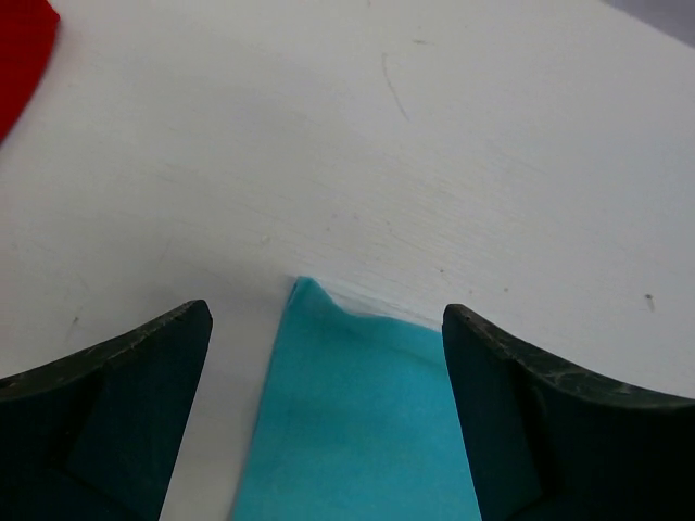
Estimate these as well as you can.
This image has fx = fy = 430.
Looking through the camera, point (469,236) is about 0.230m away.
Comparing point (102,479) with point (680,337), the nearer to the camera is point (102,479).
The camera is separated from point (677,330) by 0.243m.
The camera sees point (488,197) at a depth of 0.235m.
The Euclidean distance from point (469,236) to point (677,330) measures 0.136m.
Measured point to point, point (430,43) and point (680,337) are 0.221m apart.
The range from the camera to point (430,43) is 0.242m.
